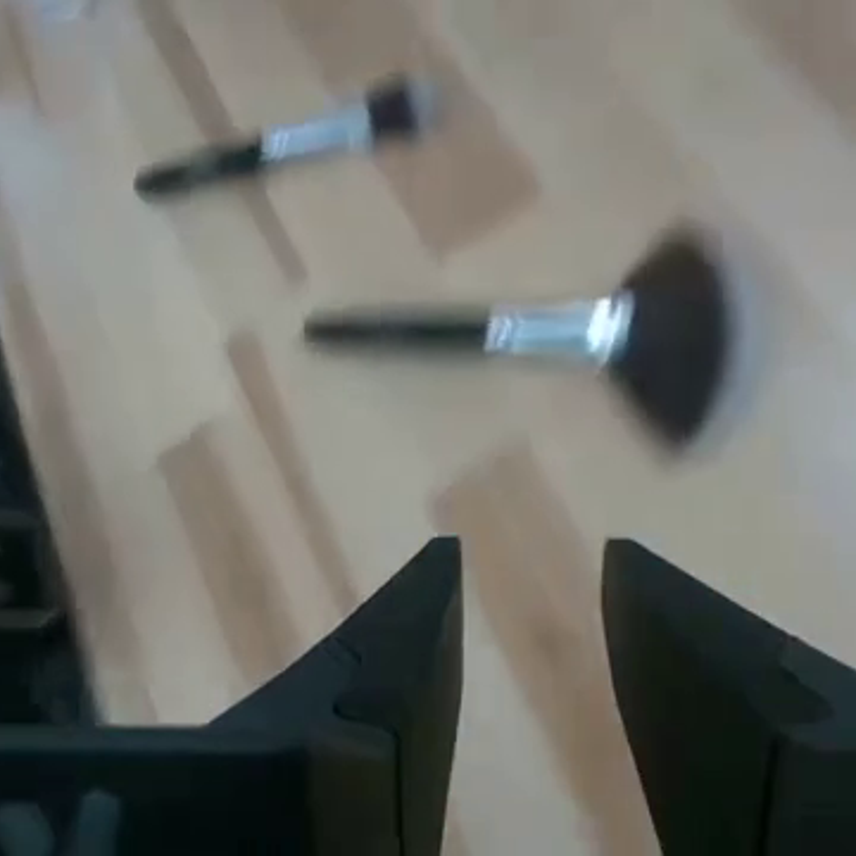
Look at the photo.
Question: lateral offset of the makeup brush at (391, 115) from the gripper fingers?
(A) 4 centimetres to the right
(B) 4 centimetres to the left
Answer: (B) 4 centimetres to the left

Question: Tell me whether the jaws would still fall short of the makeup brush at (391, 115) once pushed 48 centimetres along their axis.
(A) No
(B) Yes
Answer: (A) No

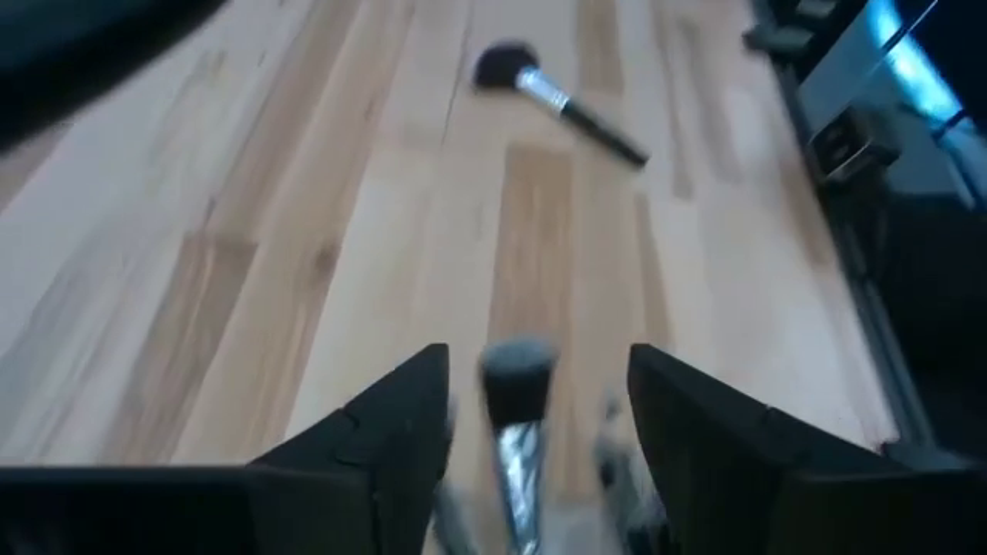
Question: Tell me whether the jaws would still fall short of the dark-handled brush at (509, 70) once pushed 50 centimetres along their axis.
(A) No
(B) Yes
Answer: (A) No

